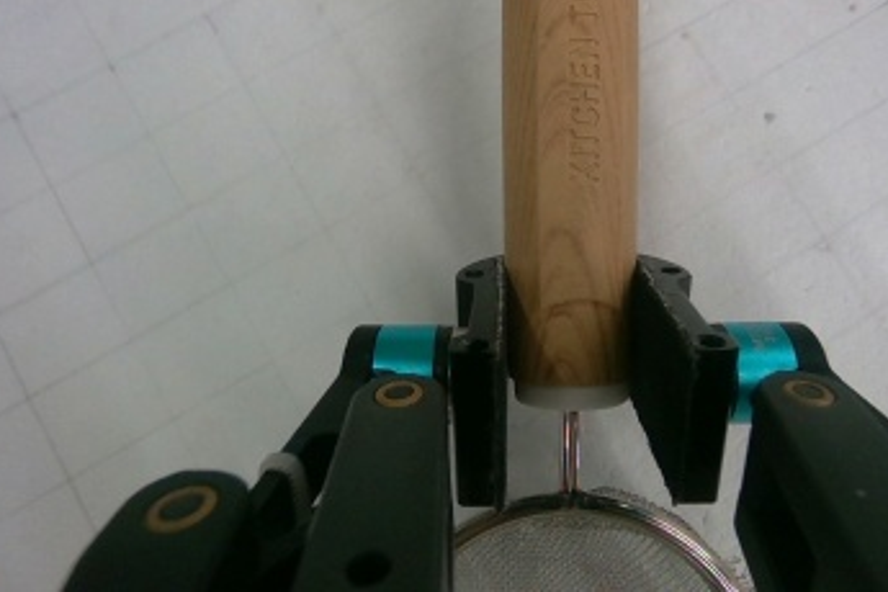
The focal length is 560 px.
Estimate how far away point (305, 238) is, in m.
0.127
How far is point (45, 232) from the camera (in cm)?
12.6
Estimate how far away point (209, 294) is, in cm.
12.5
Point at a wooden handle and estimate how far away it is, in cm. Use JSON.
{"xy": [567, 11], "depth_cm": 9.0}
